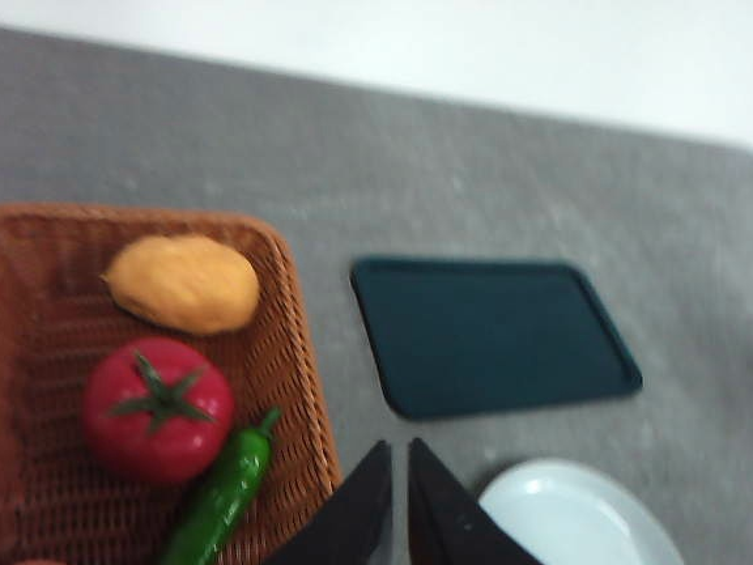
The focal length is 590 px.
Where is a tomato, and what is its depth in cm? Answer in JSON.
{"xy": [157, 402], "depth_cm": 31.3}
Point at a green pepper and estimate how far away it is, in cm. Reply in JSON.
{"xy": [226, 491], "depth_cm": 33.5}
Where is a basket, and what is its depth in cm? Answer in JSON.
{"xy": [46, 321], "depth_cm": 38.9}
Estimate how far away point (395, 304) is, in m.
0.519
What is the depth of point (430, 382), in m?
0.480
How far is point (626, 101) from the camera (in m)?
0.878
